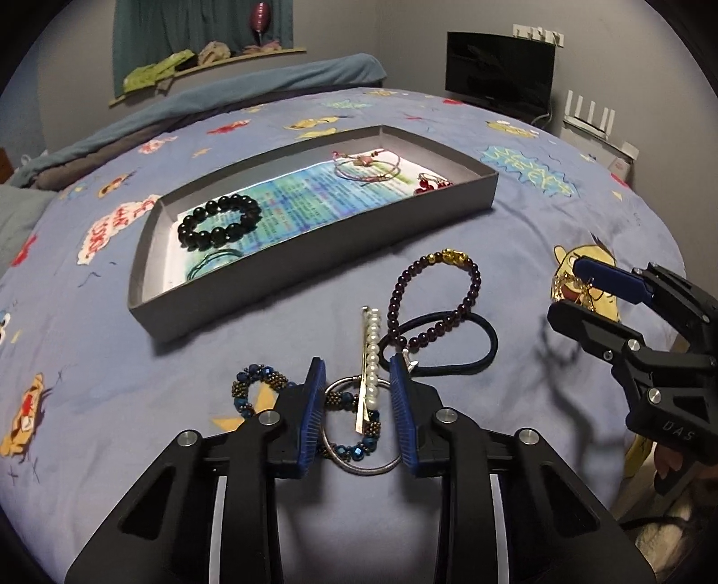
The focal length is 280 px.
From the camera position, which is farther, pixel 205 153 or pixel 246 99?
pixel 246 99

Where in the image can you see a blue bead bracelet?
[267,377]

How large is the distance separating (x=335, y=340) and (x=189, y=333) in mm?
93

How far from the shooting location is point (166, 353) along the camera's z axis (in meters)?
0.14

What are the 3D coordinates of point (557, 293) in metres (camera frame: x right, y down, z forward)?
(0.138, -0.003, 0.156)

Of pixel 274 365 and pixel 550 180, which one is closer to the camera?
pixel 274 365

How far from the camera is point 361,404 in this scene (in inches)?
4.69

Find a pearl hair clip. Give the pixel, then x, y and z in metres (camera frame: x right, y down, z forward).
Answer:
[370, 360], at (0.006, 0.030, 0.130)

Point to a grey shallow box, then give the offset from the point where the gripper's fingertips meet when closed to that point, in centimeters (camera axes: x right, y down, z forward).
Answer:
(314, 252), offset (-2.6, -6.1, 3.0)

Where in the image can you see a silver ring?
(364, 427)

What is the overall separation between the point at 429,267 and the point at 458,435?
0.396 feet

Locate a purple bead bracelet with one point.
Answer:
[440,297]

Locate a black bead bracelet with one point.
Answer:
(220, 223)

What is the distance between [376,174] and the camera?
277 millimetres

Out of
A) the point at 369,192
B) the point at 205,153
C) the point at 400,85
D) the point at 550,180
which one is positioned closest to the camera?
the point at 369,192

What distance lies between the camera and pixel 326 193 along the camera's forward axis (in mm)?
252

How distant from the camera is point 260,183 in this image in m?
0.28

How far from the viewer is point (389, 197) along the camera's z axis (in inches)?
9.45

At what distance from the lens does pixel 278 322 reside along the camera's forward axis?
0.496ft

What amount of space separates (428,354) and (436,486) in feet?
0.22

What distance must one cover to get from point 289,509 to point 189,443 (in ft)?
0.20

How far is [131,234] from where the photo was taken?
24.2 cm

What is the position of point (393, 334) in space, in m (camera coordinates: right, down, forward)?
(0.018, 0.019, 0.141)
